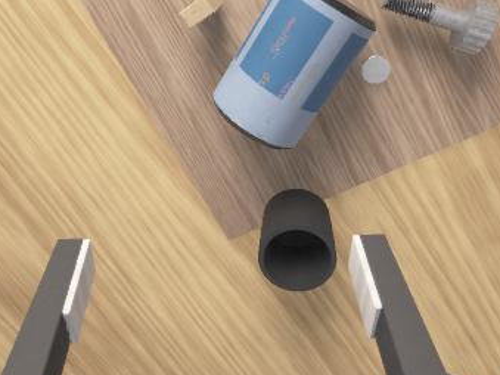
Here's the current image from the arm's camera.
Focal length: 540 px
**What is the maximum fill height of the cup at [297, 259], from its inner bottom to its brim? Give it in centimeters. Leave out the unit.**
5.9

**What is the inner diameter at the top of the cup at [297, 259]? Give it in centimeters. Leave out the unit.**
5.3

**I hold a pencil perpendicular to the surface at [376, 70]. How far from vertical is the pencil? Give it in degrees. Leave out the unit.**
0

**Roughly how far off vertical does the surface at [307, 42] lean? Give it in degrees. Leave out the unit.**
86

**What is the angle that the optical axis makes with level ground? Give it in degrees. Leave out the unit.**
64

